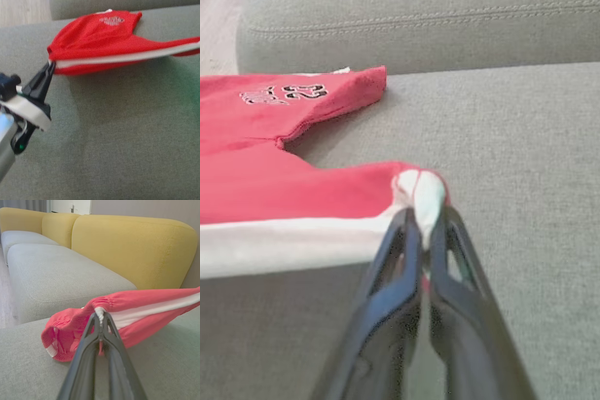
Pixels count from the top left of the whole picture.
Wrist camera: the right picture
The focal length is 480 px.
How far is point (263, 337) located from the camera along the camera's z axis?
0.749 feet

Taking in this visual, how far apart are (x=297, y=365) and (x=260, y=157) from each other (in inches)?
4.10

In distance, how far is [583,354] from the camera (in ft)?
0.638

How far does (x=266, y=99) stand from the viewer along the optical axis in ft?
1.014

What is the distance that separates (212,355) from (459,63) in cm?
33.1

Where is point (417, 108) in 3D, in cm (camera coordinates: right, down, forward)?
(1.2, -6.1, 31.7)

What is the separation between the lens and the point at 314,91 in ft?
1.026

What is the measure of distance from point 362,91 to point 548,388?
0.710 ft

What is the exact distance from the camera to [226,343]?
23.1 centimetres

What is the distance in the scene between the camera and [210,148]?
0.261 m

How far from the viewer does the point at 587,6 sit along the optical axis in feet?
1.324

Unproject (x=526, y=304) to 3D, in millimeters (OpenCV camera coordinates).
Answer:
(56, 46, 212)

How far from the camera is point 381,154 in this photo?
0.288 m
